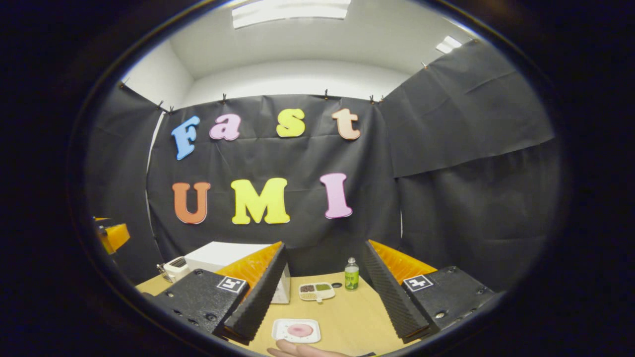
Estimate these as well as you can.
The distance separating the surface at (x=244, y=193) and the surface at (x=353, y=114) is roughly 0.996m.
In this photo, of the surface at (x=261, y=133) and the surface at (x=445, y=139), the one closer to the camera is the surface at (x=445, y=139).
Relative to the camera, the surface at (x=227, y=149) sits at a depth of 0.892m.
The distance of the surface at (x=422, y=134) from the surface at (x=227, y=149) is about 1.217m.
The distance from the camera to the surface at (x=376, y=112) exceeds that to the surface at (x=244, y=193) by 0.236m.
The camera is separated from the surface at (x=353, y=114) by 1.095m.
